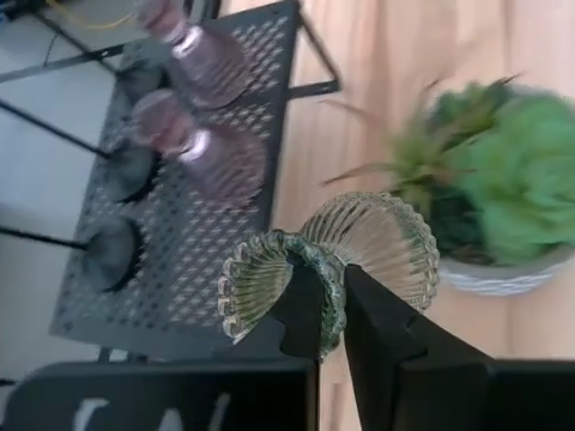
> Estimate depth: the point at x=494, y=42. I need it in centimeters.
39.5 cm
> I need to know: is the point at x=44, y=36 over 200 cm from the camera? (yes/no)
yes
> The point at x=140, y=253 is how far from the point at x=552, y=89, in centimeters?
40.8 cm
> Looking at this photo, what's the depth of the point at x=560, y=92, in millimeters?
353 mm
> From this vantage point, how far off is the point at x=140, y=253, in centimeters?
34.1 cm
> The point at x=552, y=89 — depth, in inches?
14.1 in
